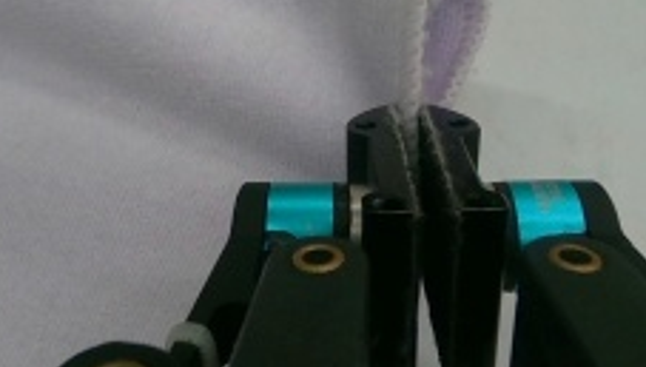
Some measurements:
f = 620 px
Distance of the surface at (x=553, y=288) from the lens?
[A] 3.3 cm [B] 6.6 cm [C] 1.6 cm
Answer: [B] 6.6 cm
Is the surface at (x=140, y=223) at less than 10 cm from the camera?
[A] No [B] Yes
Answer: [A] No
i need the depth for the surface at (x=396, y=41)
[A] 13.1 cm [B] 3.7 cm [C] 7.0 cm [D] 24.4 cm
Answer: [A] 13.1 cm
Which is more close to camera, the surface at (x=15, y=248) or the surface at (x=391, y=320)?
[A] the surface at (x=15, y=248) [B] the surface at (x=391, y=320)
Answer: [B] the surface at (x=391, y=320)
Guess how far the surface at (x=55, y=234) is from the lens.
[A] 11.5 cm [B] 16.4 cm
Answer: [B] 16.4 cm
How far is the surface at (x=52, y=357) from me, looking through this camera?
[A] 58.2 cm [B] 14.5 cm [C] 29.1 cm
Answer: [B] 14.5 cm
